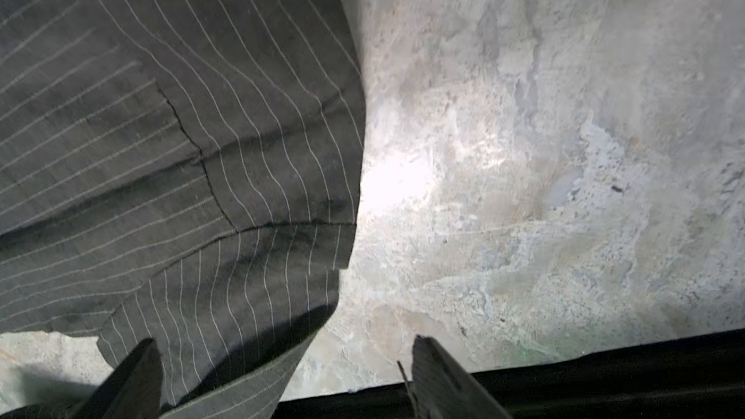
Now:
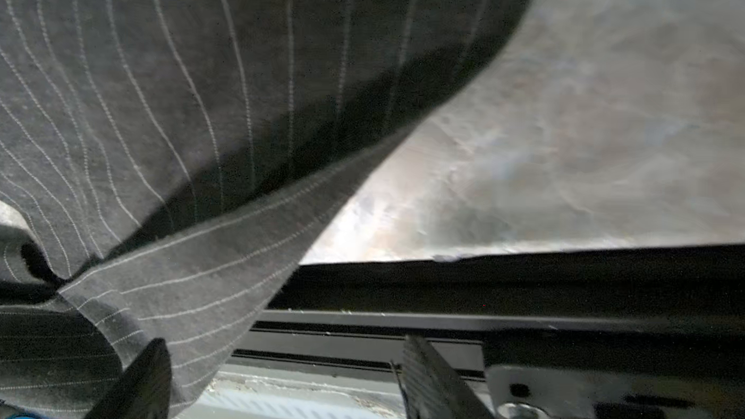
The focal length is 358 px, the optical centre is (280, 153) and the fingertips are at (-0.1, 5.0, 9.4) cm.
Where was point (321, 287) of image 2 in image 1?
[298, 415]
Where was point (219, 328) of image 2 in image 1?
out of view
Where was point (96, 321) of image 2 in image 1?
out of view
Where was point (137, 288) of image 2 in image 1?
out of view
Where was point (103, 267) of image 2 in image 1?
[174, 411]
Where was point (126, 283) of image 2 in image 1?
out of view
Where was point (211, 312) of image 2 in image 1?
out of view
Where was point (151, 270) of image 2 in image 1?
[208, 407]
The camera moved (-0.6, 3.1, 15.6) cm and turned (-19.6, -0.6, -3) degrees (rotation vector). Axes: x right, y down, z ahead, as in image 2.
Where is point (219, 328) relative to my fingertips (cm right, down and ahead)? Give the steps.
Same point in image 1: out of view, so can't triangulate
Depth by eye ≈ 13.2 cm
Right of the camera ≈ -2.3 cm
Down from the camera ≈ 6.1 cm
From the fingertips = (right, down, depth) - fingertips = (-2.3, 6.1, 13.2) - (-0.1, 5.0, 9.4) = (-2.2, 1.1, 3.8) cm
Between the fingers? no
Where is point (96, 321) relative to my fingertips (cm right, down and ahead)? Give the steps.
Same point in image 1: out of view, so can't triangulate
Depth by eye ≈ 17.2 cm
Right of the camera ≈ -8.9 cm
Down from the camera ≈ 7.6 cm
From the fingertips = (right, down, depth) - fingertips = (-8.9, 7.6, 17.2) - (-0.1, 5.0, 9.4) = (-8.8, 2.6, 7.8) cm
Between the fingers? no
